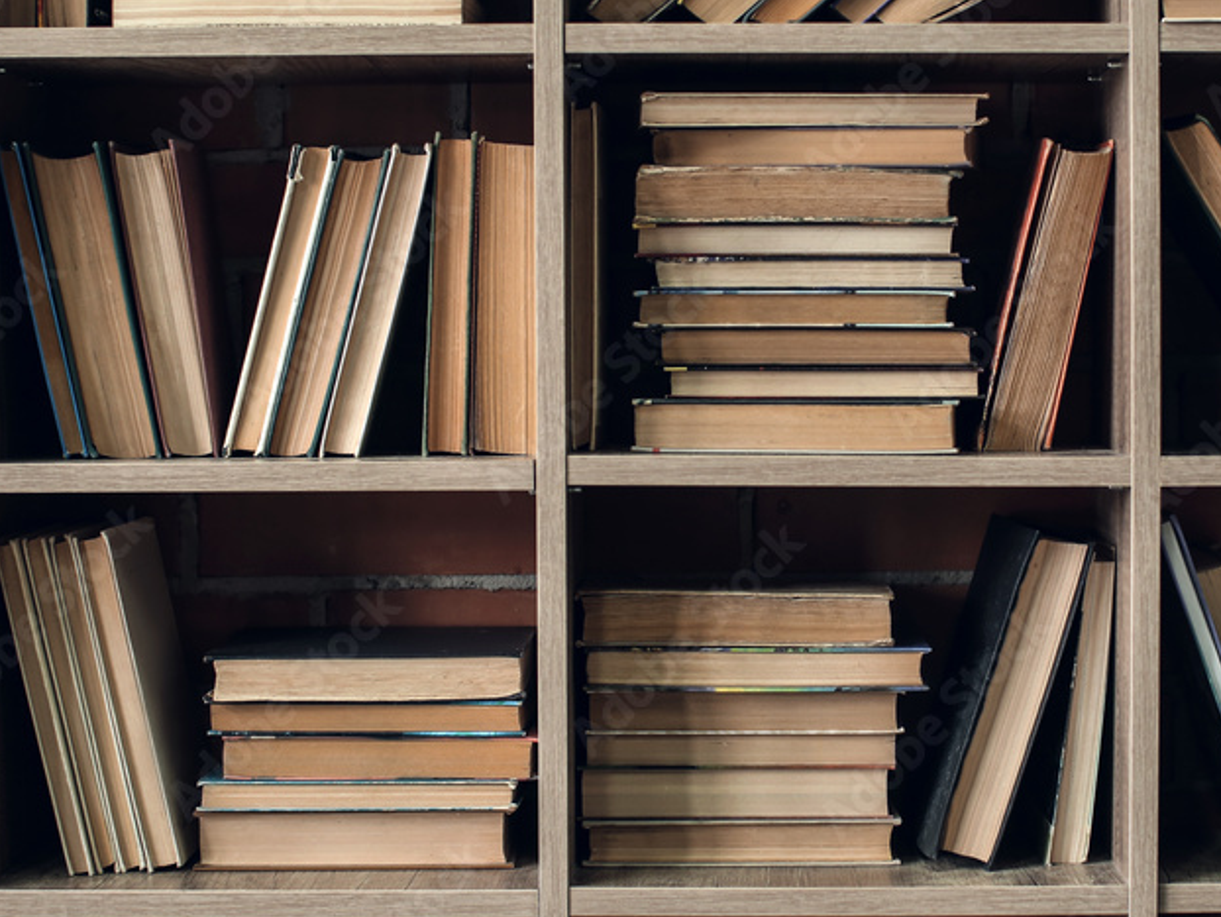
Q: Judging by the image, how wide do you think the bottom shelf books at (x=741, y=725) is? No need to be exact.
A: about 0.22 m
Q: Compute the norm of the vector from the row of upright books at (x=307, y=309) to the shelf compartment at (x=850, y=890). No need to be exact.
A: about 0.51 m
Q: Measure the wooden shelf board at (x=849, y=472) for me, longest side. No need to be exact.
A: about 0.35 m
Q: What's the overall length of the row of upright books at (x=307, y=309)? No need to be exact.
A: about 0.33 m
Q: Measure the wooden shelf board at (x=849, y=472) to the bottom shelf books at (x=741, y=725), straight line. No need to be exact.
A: about 0.19 m
